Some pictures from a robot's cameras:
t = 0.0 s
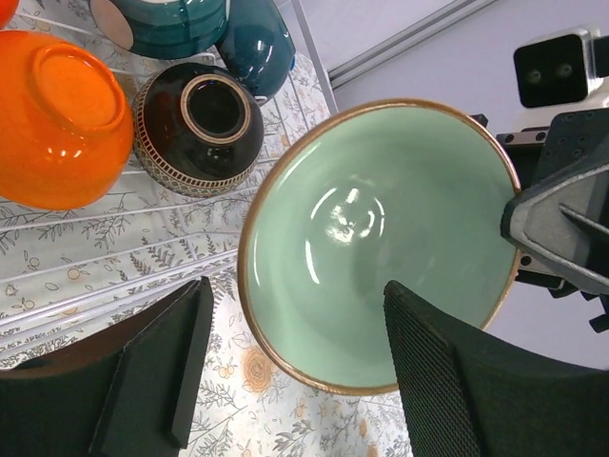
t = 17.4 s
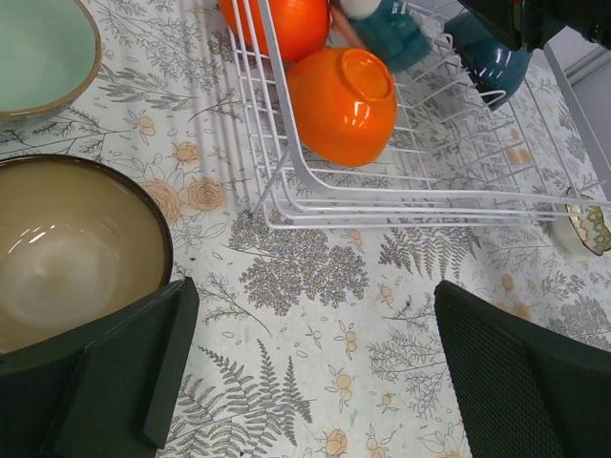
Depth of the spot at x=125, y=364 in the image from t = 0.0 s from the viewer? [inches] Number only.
3.0
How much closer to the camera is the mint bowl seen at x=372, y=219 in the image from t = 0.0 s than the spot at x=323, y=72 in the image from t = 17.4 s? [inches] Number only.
6.5
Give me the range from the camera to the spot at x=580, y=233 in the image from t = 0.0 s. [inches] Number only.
7.2
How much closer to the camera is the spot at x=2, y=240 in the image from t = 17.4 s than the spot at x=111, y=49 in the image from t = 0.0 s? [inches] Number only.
5.8
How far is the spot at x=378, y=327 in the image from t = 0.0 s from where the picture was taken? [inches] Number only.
7.1
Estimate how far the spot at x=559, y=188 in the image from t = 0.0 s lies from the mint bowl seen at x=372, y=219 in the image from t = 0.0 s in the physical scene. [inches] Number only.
3.1
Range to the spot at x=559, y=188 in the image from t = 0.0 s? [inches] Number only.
6.7
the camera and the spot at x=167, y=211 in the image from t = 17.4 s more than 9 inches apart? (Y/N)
Y
